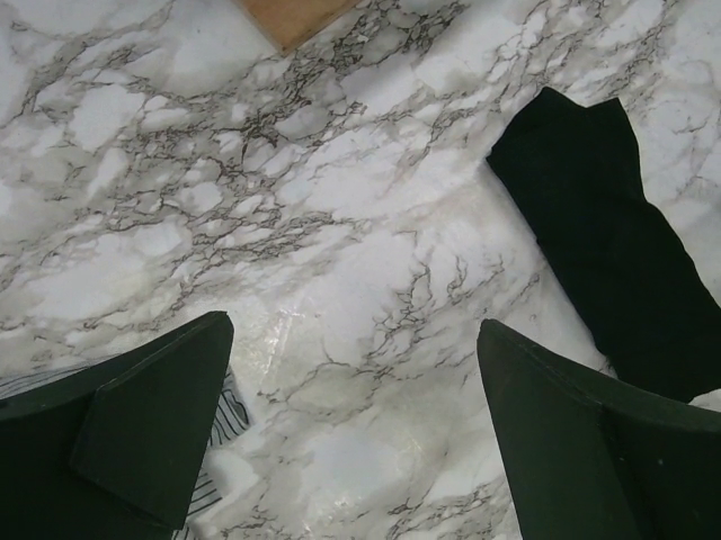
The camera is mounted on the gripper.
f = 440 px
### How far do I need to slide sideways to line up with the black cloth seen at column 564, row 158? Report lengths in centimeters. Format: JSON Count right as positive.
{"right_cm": 14.8}

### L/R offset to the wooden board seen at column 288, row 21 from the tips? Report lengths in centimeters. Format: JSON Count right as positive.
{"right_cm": -4.9}

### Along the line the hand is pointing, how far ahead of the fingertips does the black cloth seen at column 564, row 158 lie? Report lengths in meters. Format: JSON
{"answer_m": 0.179}

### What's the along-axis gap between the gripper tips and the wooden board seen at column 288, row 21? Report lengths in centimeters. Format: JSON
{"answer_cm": 27.3}

